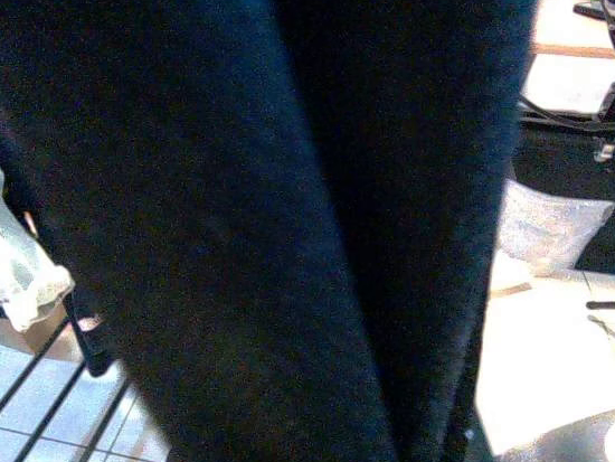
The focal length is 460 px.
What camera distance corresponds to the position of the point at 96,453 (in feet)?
2.998

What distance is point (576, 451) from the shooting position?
0.355m

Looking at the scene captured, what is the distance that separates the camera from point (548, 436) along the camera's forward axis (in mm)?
382

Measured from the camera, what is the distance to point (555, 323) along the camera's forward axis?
115.0cm

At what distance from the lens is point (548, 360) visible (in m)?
1.069

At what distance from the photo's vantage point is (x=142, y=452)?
36.17 inches
